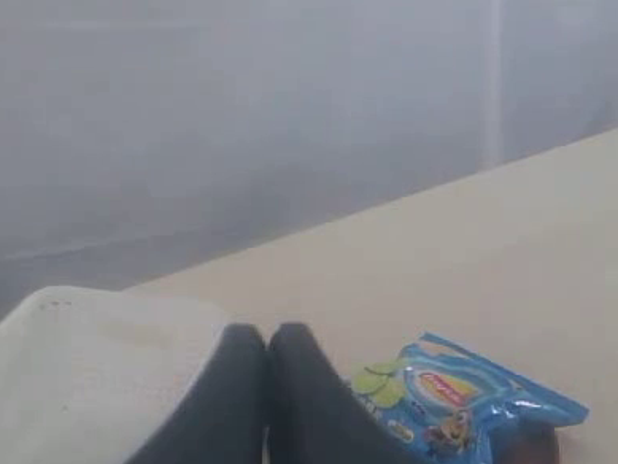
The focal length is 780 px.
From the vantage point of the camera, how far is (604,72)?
53.21 inches

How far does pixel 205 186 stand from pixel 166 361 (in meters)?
0.470

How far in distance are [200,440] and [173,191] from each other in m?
0.933

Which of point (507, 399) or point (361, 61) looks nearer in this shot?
point (507, 399)

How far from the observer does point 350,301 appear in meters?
0.700

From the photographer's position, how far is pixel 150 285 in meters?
0.732

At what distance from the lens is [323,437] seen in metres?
0.085

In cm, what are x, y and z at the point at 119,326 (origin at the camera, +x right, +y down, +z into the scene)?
(-14.1, 7.0, 58.3)

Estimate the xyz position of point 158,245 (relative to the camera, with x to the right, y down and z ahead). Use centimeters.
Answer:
(-19.8, 1.8, 101.8)

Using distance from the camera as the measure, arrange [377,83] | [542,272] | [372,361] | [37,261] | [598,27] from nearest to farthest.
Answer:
[372,361], [542,272], [37,261], [377,83], [598,27]

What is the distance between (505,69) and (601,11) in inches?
7.95

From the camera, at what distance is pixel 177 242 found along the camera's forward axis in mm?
1032

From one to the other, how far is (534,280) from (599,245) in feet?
0.341

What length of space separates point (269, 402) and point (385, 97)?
1.051m

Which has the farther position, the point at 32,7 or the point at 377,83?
the point at 377,83

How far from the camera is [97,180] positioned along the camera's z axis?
937mm

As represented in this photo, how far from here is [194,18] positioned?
917 millimetres

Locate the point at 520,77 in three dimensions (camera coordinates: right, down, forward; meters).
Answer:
(0.334, -0.246, 1.250)

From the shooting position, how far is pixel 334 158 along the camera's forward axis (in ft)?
3.662

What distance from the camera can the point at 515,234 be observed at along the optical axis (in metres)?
0.807

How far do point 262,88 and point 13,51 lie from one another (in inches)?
12.45

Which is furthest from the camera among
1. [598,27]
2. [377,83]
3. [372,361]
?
[598,27]
